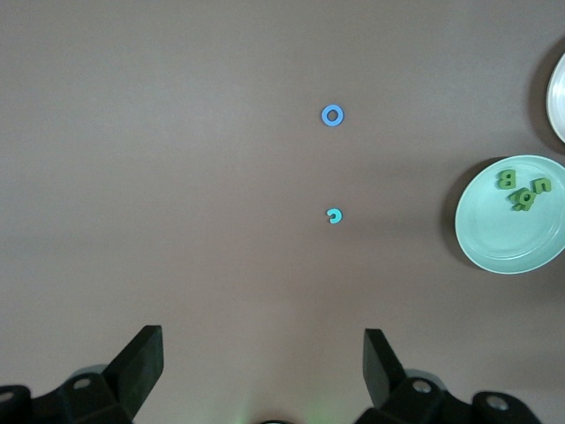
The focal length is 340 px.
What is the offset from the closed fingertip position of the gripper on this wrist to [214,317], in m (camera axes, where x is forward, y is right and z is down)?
(0.466, -0.121, 0.125)

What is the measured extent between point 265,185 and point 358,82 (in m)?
0.22

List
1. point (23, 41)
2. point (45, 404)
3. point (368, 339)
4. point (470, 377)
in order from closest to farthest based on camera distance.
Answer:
1. point (45, 404)
2. point (368, 339)
3. point (23, 41)
4. point (470, 377)

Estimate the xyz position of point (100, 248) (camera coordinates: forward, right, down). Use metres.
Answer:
(0.605, -0.329, 0.058)

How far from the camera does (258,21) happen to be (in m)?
0.51

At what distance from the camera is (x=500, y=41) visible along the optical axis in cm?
51.1

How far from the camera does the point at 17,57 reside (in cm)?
53.4

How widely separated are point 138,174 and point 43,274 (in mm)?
267

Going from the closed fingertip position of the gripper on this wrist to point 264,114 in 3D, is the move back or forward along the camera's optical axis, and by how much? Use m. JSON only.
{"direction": "forward", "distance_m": 0.380}

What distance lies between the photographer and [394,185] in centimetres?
56.6

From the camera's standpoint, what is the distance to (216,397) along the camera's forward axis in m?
0.67

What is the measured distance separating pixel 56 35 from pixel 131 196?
26.8 cm

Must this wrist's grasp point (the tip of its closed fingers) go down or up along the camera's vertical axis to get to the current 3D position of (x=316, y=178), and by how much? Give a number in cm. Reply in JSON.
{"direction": "up", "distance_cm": 12.3}

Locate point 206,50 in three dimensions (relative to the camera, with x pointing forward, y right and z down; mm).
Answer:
(525, -122, -254)

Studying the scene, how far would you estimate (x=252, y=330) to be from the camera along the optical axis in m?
0.63

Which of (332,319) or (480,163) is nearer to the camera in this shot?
(480,163)

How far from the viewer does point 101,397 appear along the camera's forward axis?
0.10 m

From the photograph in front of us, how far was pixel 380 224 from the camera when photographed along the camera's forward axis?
58.2cm

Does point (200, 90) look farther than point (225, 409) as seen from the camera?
No

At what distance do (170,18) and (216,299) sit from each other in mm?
465

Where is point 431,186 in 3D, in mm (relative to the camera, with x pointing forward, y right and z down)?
(564, 241, -48)

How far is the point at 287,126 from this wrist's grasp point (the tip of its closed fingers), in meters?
0.43

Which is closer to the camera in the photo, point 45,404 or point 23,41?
point 45,404

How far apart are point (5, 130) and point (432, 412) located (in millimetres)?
713

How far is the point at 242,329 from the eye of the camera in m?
0.63

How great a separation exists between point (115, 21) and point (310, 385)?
710 mm

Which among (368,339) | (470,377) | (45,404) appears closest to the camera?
(45,404)
